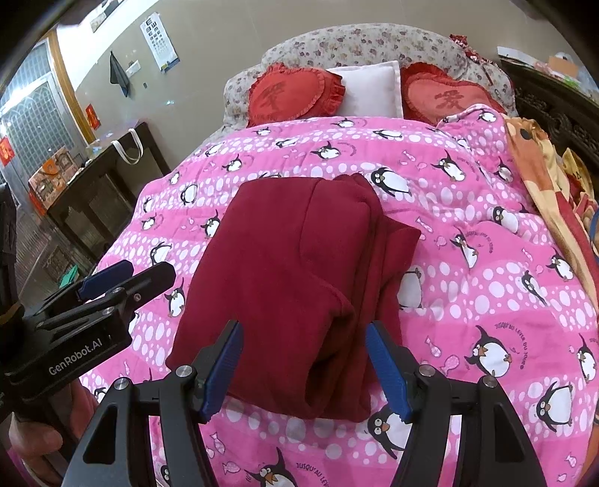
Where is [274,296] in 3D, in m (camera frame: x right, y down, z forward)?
(-0.021, 0.026, 0.182)

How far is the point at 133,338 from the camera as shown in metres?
0.27

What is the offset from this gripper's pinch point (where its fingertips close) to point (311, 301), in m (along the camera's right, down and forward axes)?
(0.006, -0.009, 0.038)

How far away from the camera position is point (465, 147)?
0.35 m

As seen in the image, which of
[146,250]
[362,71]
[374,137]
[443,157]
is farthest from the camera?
[362,71]

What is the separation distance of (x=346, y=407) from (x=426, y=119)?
877 millimetres

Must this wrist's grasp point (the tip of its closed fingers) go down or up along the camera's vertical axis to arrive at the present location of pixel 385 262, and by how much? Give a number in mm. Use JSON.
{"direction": "up", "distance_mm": 38}

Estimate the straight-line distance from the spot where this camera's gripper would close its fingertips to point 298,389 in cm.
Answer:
4.4

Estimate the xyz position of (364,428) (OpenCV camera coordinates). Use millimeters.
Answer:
(53, 136, 149)

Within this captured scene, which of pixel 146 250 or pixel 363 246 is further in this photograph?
pixel 146 250

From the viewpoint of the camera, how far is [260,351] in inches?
6.33

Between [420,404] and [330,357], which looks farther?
[330,357]

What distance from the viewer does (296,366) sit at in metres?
0.14

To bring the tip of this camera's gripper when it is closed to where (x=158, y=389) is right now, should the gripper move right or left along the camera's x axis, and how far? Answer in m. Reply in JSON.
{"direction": "left", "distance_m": 0.052}

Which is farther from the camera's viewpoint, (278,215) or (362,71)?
(362,71)

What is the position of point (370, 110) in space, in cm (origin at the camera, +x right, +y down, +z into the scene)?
(23.1, -51.4, 62.3)

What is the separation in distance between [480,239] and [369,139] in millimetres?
230

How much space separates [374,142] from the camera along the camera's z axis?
31.9 cm

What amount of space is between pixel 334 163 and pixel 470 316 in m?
0.27

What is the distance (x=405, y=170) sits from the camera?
288 mm

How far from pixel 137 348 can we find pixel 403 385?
34.7 cm

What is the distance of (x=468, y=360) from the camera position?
15.8cm

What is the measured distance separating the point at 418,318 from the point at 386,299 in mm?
44

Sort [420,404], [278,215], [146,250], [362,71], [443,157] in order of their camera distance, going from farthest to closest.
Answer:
[362,71], [146,250], [443,157], [278,215], [420,404]

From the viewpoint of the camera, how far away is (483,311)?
0.18 m

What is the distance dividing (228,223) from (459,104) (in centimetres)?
84.2

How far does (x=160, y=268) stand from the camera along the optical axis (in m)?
0.14
